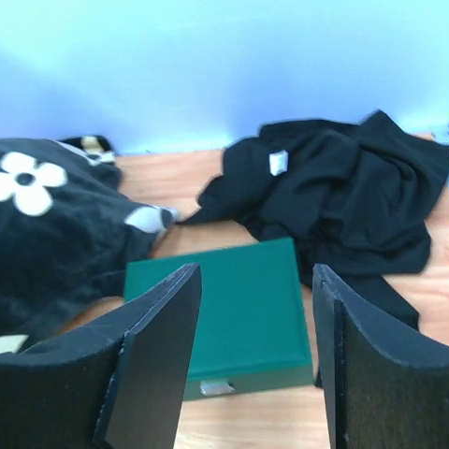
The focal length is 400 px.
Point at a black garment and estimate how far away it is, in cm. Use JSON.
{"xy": [352, 196], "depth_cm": 57.1}
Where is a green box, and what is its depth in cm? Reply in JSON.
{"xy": [250, 354], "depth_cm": 45.2}
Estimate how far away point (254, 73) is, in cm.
69.3
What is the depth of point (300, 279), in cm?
57.0
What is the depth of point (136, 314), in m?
0.094
